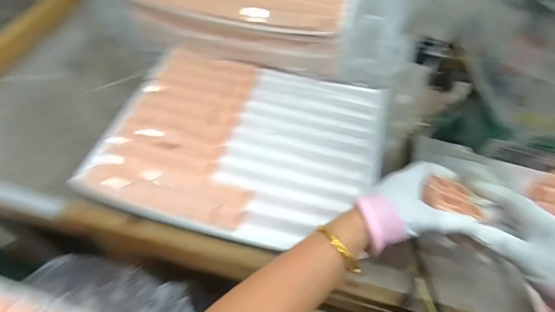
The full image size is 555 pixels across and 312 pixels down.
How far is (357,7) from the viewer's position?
24.08 inches

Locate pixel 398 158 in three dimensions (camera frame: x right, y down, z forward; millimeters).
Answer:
(193, 4, 537)

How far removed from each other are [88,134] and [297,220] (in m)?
0.354

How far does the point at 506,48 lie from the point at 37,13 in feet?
2.321

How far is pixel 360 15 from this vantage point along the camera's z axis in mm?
615

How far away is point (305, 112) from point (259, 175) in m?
0.142

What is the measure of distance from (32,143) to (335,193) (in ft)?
1.497

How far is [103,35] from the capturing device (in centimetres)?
64.5

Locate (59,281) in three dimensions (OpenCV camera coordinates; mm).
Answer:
(-367, 211, 579)

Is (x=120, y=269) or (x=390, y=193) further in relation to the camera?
(x=120, y=269)

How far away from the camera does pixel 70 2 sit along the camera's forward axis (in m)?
0.618

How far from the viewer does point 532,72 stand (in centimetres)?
28.6

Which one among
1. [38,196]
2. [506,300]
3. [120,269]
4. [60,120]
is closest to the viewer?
[506,300]

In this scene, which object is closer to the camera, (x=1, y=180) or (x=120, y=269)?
(x=1, y=180)

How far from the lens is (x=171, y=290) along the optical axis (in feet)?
1.882

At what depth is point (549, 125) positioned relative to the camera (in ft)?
1.060

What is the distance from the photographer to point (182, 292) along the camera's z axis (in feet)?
1.887

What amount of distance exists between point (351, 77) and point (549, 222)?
1.283ft

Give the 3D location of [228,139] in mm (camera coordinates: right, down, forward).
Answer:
(-73, -25, 510)

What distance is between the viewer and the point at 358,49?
610 millimetres

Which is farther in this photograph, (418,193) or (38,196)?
(38,196)

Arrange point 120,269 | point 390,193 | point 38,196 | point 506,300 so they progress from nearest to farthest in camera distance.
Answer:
point 390,193 < point 506,300 < point 38,196 < point 120,269
